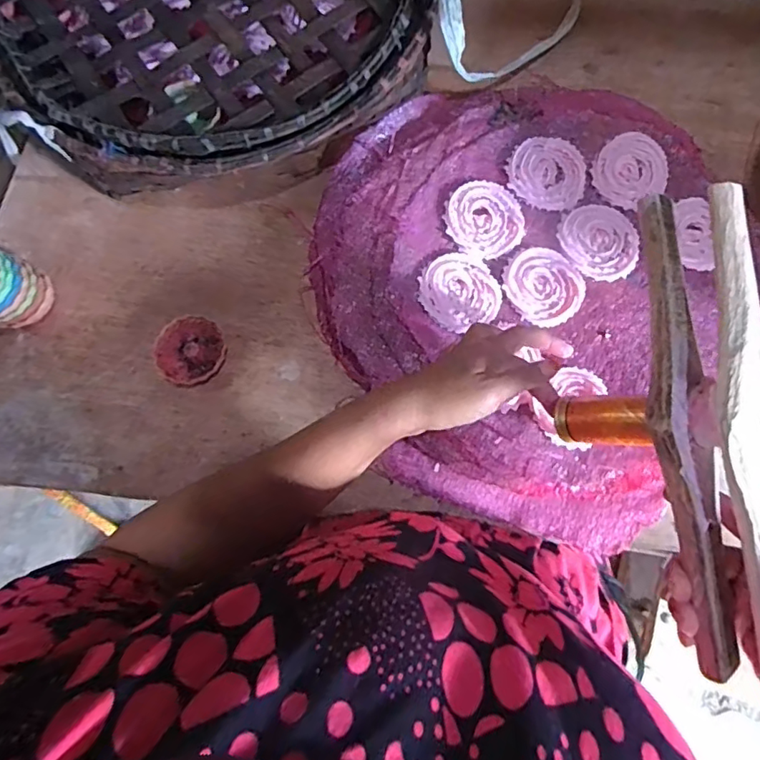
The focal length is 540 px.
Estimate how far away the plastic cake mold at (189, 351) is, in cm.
50.2
